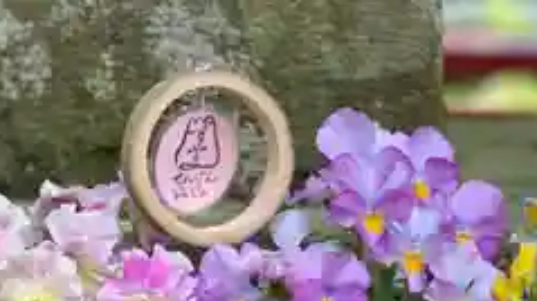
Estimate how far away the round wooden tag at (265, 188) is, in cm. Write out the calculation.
Opposite edges: (208, 70), (208, 247)
Real size ≈ 6.8 cm
Apparent size = 247 - 70 = 177 px
Focal length ≈ 3610 px
Distance from the camera = focal length · real size / apparent size = 3610 · 6.8 / 177 = 138.7 cm
